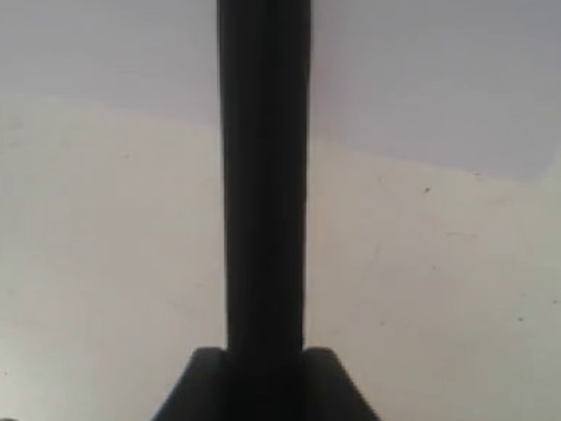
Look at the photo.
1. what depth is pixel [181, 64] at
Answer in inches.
Estimated at 5.9 inches.
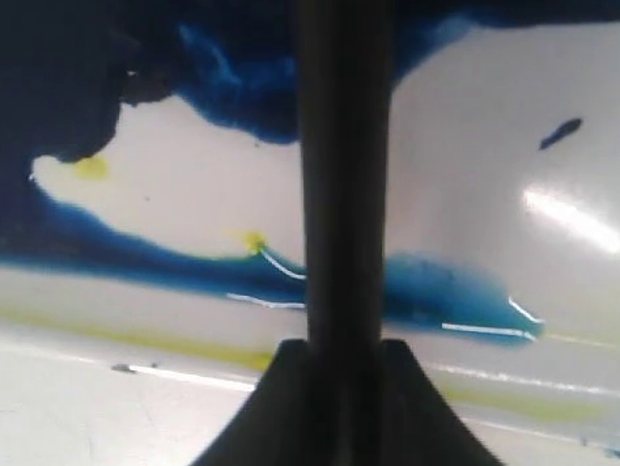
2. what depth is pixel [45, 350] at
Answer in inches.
Estimated at 6.0 inches.
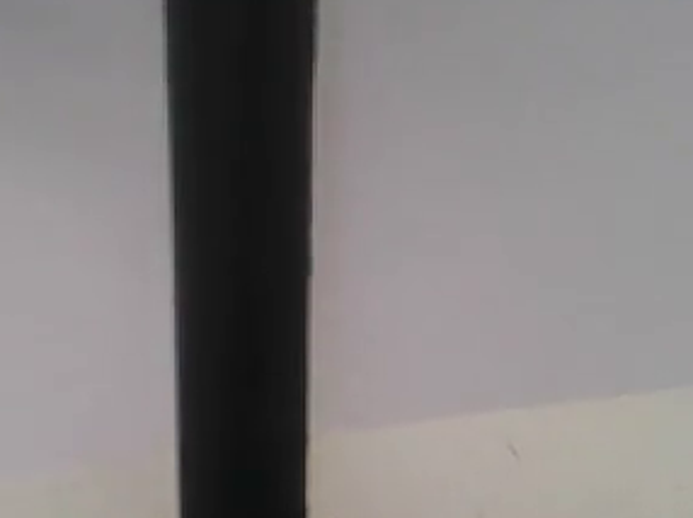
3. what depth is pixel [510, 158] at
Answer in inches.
Estimated at 6.3 inches.
